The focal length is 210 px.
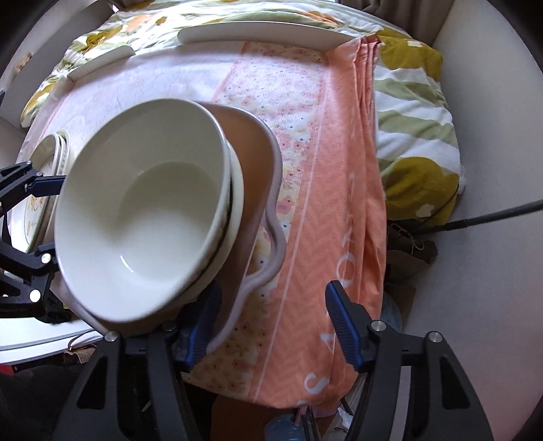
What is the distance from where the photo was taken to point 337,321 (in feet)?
0.30

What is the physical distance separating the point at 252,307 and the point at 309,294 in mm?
42

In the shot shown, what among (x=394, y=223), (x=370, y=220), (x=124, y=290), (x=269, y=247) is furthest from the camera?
(x=394, y=223)

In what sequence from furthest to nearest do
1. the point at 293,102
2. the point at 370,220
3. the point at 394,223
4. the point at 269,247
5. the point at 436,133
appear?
the point at 394,223
the point at 436,133
the point at 293,102
the point at 269,247
the point at 370,220

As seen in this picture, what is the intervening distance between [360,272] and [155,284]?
12.2 cm

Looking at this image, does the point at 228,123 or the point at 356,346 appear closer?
the point at 356,346

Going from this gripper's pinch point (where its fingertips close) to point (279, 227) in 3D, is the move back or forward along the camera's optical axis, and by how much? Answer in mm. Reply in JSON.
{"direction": "back", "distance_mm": 37}

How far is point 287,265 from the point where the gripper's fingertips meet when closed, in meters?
0.03

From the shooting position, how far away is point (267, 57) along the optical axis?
0.19 metres

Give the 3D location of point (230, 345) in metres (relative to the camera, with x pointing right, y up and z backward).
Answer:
(-0.031, -0.087, -0.139)

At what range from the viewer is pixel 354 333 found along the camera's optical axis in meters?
0.07

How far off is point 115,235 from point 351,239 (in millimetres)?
160

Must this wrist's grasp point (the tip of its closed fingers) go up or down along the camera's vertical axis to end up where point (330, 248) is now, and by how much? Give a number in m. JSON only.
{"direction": "up", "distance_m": 0.024}

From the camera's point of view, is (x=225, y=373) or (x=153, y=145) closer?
(x=153, y=145)

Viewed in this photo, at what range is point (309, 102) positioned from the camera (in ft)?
0.58

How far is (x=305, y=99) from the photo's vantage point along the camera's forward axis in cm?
17.8

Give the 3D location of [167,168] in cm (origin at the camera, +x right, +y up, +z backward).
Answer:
(-6.8, 4.1, -11.9)

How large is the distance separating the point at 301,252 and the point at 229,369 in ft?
0.36

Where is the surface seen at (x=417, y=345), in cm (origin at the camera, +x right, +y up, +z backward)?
(6.1, -4.8, -6.1)

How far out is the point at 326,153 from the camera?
0.17 meters

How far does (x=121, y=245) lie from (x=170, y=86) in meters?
0.20

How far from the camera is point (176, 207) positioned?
0.12 metres

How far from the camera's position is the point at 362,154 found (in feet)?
0.41

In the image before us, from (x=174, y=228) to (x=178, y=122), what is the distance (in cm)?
6.2

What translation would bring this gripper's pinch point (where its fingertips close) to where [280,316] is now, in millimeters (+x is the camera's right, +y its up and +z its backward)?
(5, -26, -14)

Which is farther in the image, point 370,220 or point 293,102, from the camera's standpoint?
point 293,102

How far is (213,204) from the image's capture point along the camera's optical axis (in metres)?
0.11
